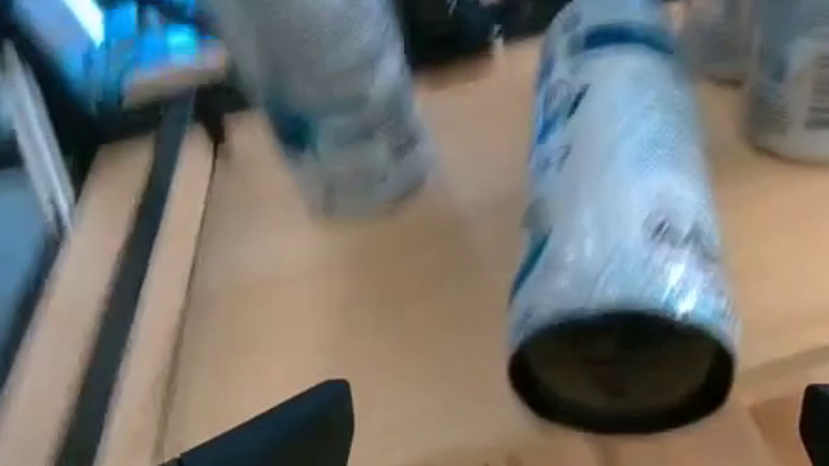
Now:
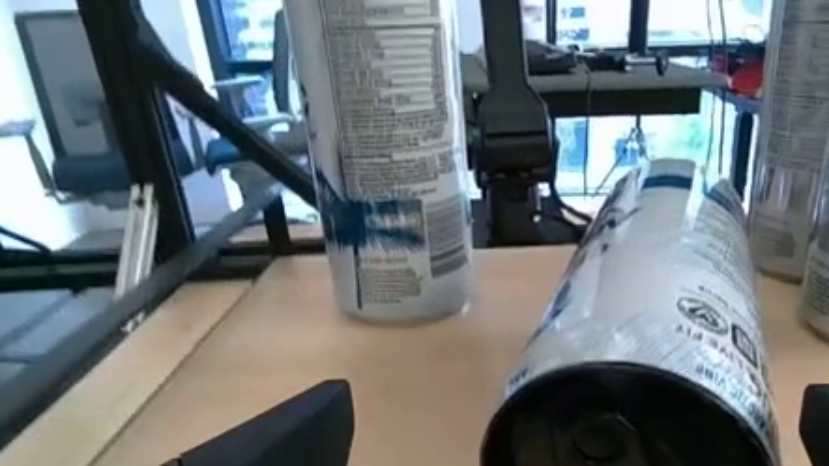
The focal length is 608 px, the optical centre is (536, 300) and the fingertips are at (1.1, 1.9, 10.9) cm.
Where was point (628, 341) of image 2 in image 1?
[611, 284]
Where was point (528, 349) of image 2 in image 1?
[527, 284]
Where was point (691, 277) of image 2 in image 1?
[650, 183]
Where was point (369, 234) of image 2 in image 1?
[324, 136]
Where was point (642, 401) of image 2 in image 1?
[630, 327]
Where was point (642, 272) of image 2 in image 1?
[607, 193]
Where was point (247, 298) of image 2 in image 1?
[211, 209]
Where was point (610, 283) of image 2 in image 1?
[582, 214]
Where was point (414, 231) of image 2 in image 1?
[367, 124]
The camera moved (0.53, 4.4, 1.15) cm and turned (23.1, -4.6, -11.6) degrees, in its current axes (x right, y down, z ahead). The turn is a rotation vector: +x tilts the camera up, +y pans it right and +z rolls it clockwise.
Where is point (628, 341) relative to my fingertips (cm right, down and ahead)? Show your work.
Match in image 1: (611, 284)
Lens distortion: small
Corrected for the turn = (611, 284) rotated by (-23.1, 4.6, 11.6) degrees = (645, 564)
Parallax in y = 564 - 341 = 223 px
Pixels from centre = 564 - 300 = 264 px
Depth = (focal length * move down - pixels from centre * move ahead) / parallax = (608 * 4.4 - 264 * 1.15) / 223 = (2675.2 - 303.6) / 223 = 2371.6 / 223 = 10.6 cm
Right of the camera = (x - centre x) * depth / focal length = (628 - 536) * 10.6 / 608 = 1.6 cm
Down from the camera = (y - centre y) * depth / focal length = (341 - 300) * 10.6 / 608 = 0.7 cm
Offset = (right, down, depth) - fingertips = (1.6, 0.7, 10.6) - (1.1, 1.9, 10.9) = (0.5, -1.2, -0.3) cm
If I closed now, would that point be between the fingertips? maybe
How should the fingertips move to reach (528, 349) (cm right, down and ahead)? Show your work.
Match in image 1: (527, 284)
Lens distortion: small
Corrected for the turn = (527, 284) rotated by (-23.1, 4.6, 11.6) degrees = (555, 543)
Parallax in y = 543 - 349 = 194 px
Pixels from centre = 543 - 300 = 243 px
Depth = (focal length * move down - pixels from centre * move ahead) / parallax = (608 * 4.4 - 243 * 1.15) / 194 = (2675.2 - 279.45) / 194 = 2395.75 / 194 = 12.3 cm
Right of the camera = (x - centre x) * depth / focal length = (528 - 536) * 12.3 / 608 = -0.2 cm
Down from the camera = (y - centre y) * depth / focal length = (349 - 300) * 12.3 / 608 = 1.0 cm
Offset = (right, down, depth) - fingertips = (-0.2, 1.0, 12.3) - (1.1, 1.9, 10.9) = (-1.3, -0.9, 1.4) cm
If I closed now, would that point be between the fingertips? no
